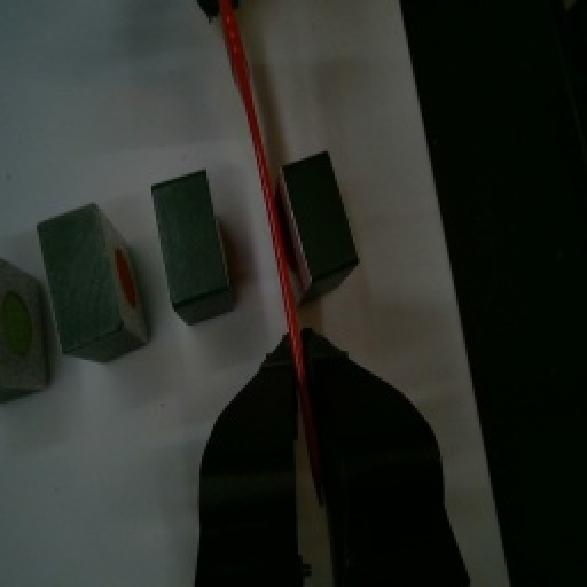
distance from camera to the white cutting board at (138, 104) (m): 0.167
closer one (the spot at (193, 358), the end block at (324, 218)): end block at (324, 218)
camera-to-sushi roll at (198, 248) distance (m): 0.119
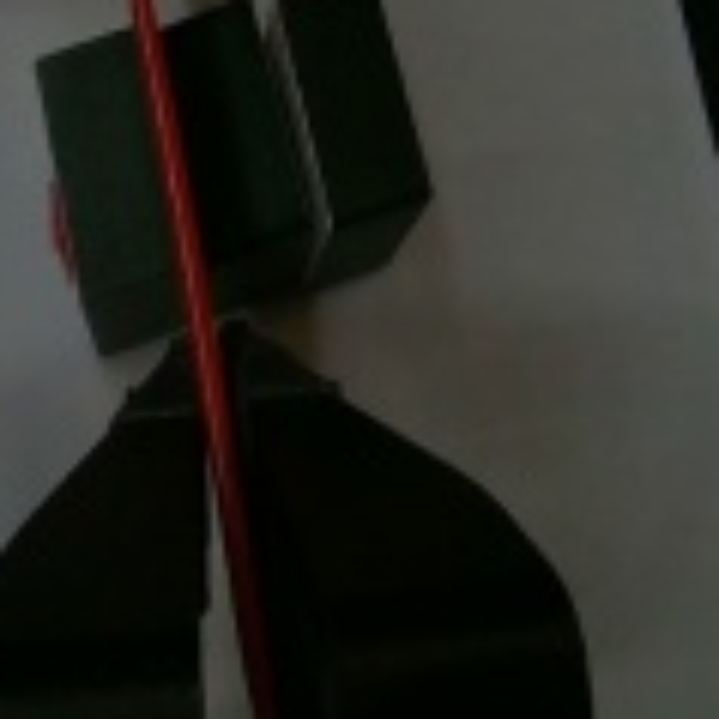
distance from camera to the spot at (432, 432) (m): 0.192
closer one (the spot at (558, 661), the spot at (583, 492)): spot at (558, 661)
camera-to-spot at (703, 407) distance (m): 0.204
